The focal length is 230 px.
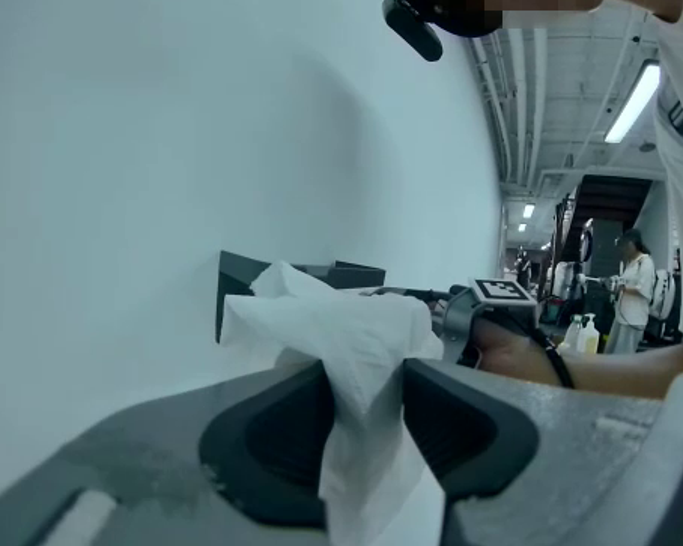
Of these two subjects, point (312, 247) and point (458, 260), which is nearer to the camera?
point (312, 247)

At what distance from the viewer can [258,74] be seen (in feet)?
0.606

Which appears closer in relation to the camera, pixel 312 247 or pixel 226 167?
pixel 226 167

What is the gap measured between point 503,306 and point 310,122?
0.308 meters

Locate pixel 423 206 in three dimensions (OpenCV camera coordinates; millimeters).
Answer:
(225, -179, 580)

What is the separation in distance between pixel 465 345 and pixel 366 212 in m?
0.273

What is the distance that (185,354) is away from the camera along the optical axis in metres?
0.201

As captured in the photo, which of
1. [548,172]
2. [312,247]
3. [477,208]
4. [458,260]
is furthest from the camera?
[548,172]

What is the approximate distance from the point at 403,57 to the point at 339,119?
0.344 meters

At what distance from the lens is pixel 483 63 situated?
1010 millimetres

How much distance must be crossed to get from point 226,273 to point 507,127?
2.837 metres

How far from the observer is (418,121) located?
1.609ft

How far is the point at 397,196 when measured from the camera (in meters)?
0.460

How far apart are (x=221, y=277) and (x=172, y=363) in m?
0.099

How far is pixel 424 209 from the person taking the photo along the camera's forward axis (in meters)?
0.587

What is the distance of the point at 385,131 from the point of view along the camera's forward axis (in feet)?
1.264

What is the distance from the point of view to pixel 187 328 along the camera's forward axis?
7.82 inches

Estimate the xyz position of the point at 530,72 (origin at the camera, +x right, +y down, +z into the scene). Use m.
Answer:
(1.479, -1.529, 1.015)

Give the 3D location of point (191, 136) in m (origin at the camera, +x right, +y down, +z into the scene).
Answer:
(-0.137, -0.117, 0.162)

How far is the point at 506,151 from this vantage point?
2010mm

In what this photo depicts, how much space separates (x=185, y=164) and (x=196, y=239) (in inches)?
2.69

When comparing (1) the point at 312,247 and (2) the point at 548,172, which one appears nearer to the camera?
(1) the point at 312,247

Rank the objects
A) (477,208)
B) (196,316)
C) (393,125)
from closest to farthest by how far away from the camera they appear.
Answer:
(196,316)
(393,125)
(477,208)
